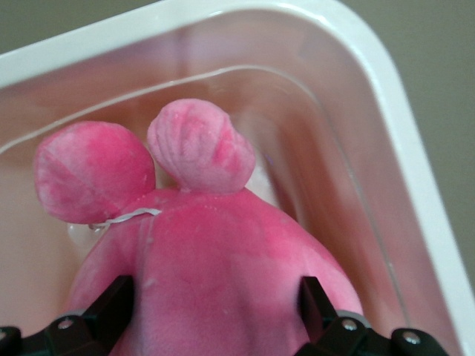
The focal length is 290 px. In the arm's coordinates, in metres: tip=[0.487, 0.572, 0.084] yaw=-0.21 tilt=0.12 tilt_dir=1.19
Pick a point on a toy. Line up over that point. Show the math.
Toy: at (216, 259)
Going straight down, the gripper lands at: (220, 283)
Offset right in the image ≈ -0.001 m
Offset up in the image ≈ 0.018 m
Image right, in the arm's axes = (cos(yaw), sin(yaw)) = (cos(-0.21), sin(-0.21)) = (0.978, -0.208)
Image up, in the arm's axes = (-sin(yaw), cos(yaw)) = (0.208, 0.978)
Move = offset right · image right + offset up · image up = -0.001 · (0.978, -0.208) + 0.018 · (0.208, 0.978) = (0.003, 0.018) m
Goal = tip + move = (0.487, 0.572) + (0.003, 0.018) = (0.490, 0.590) m
Length of the move = √(0.003² + 0.018²) = 0.018 m
Lined up before the move (within 0.02 m)? 0.018 < 0.02, so yes
